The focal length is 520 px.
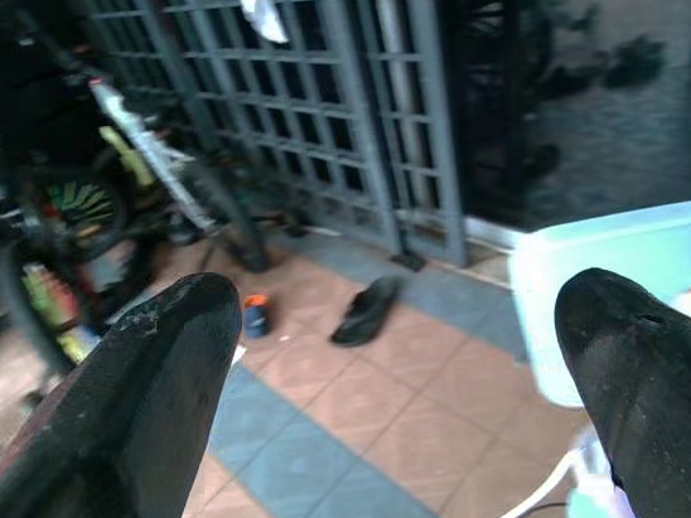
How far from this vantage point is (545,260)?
1.230 feet

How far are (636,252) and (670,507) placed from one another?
348 millimetres

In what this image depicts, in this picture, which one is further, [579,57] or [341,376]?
[341,376]

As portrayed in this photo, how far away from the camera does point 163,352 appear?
7.0 cm

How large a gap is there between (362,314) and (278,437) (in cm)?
33.1

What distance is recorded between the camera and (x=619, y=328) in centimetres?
7.7

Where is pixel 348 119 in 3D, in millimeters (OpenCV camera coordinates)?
(9, -335, 1218)

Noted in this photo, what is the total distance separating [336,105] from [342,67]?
132 millimetres

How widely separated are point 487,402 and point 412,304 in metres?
0.320

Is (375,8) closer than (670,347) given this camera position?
No

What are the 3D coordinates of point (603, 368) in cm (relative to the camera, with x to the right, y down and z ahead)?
(4.3, 1.8, 8.2)

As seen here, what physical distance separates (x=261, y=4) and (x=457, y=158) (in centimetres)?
57.5

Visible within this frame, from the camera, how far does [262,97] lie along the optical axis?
4.641 ft

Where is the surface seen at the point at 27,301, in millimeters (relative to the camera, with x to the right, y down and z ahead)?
(-655, 89, 1062)

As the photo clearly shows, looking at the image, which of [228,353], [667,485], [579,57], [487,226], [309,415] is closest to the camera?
[667,485]

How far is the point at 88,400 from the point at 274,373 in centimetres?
115.2

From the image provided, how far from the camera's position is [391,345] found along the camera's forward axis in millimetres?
1132

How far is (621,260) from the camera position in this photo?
0.368 meters

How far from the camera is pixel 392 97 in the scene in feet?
3.746

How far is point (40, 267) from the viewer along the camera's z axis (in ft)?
4.030

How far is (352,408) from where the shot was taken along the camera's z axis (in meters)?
1.041

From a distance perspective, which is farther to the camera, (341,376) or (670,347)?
(341,376)

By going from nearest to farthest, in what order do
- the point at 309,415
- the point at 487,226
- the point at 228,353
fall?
the point at 228,353 < the point at 309,415 < the point at 487,226
